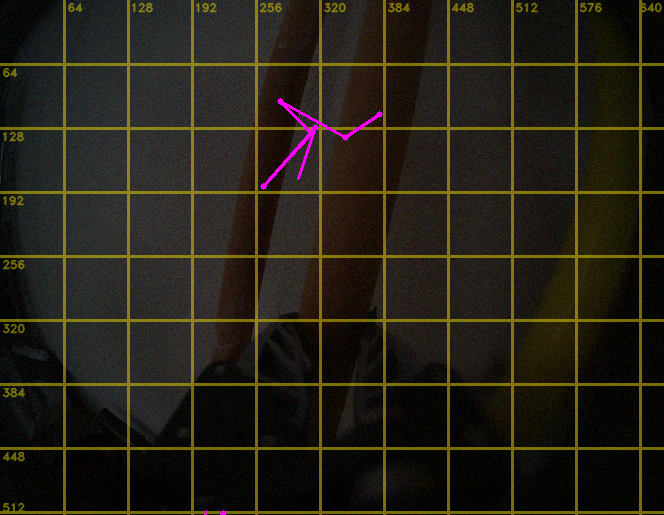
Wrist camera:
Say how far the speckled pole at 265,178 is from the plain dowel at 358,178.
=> Roughly 0.067 metres.
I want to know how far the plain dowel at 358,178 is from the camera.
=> Close to 0.092 metres.
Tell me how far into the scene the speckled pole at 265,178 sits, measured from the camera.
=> 0.138 metres or so.
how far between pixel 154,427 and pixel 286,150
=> approx 0.632 metres
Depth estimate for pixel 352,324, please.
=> Pixel 352,324 sits about 0.101 metres away.
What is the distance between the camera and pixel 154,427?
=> The camera is 0.450 metres from pixel 154,427.
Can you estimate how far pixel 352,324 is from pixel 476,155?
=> ~0.168 metres
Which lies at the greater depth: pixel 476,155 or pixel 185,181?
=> That would be pixel 185,181.
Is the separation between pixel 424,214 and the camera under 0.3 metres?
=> yep
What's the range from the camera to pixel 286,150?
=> About 0.142 metres.
